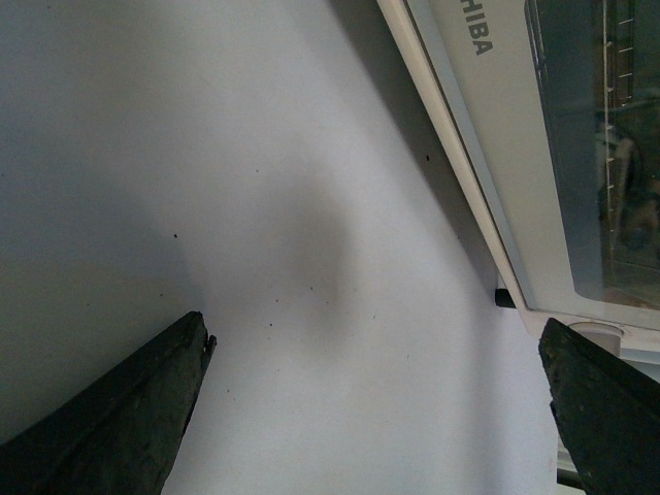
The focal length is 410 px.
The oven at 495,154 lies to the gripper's right.
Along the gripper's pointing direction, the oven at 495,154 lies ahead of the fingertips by 10 centimetres.
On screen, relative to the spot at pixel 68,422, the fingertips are higher.
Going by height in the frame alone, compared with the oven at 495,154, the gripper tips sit lower.
